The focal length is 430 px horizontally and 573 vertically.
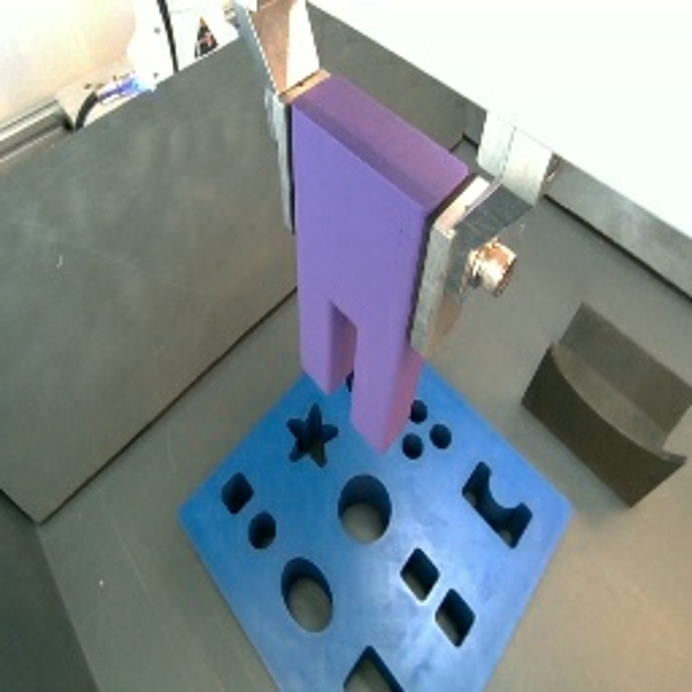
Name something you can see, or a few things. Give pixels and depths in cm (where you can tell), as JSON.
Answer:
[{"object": "blue board", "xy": [409, 533], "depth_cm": 32.9}, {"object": "dark grey curved block", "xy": [609, 401]}]

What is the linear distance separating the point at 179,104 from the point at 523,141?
0.409 metres

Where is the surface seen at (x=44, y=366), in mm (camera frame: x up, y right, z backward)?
(-11, -259, -370)

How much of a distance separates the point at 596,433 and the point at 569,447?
0.038 m

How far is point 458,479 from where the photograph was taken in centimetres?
34.8

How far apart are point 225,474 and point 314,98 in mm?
273

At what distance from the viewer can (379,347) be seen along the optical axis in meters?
0.148

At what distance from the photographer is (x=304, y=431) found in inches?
15.19

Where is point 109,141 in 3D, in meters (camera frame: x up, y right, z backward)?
(0.143, -0.210, -0.386)

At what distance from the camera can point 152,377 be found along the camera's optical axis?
422 millimetres

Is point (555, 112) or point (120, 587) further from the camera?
point (120, 587)

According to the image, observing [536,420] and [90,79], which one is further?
[90,79]

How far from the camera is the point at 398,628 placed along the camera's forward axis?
0.300 m

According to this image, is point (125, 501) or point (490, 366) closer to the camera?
point (125, 501)

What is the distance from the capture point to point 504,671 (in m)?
0.330

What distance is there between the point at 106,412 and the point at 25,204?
0.152 meters

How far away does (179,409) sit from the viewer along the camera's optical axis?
43.6 cm

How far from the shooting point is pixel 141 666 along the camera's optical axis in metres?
0.335
